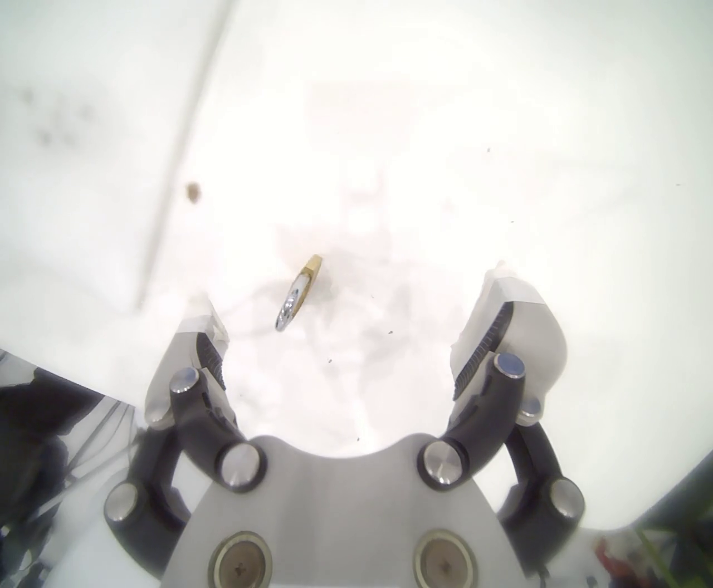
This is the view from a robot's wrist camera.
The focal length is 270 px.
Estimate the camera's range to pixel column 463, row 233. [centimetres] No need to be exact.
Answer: 19 cm.
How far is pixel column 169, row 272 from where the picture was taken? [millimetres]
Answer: 218 mm.
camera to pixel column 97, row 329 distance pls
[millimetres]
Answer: 244 mm.
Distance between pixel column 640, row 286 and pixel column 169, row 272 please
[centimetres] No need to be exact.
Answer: 38 cm.
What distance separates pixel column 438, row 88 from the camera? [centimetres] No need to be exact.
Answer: 16 cm.
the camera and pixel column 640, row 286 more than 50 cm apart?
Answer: Nope.
